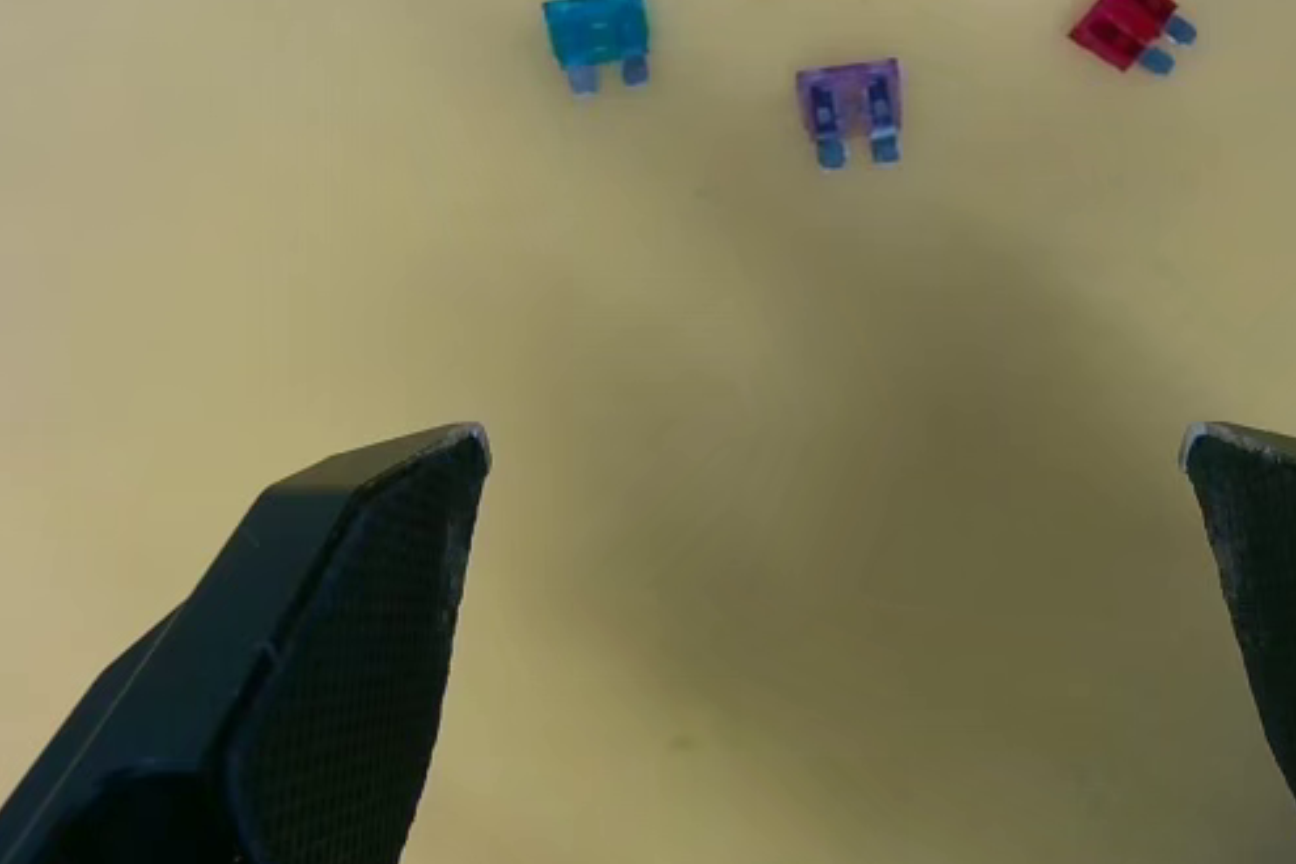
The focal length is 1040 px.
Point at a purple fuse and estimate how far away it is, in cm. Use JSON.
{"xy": [849, 103], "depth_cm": 18.5}
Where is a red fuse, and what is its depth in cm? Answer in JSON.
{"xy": [1134, 14], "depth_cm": 18.8}
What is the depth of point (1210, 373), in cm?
17.0
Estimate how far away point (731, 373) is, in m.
0.17
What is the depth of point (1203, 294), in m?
0.18
